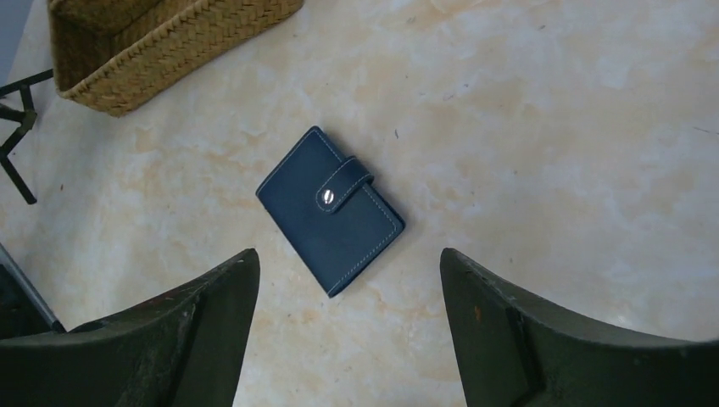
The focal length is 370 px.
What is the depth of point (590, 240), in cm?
20.6
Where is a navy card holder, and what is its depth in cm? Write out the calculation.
Pixel: (340, 224)
Opposite edges: (286, 238), (372, 176)
Span in pixels = sqrt((372 - 286)^2 + (238 - 176)^2) = 106 px
Physical span ≈ 8.0 cm
Depth = focal length * physical span / span in pixels = 370 * 8.0 / 106 = 27.9 cm
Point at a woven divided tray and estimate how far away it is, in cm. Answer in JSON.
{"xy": [115, 36], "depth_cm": 40.9}
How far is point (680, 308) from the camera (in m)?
0.188
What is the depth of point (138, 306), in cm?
8.9
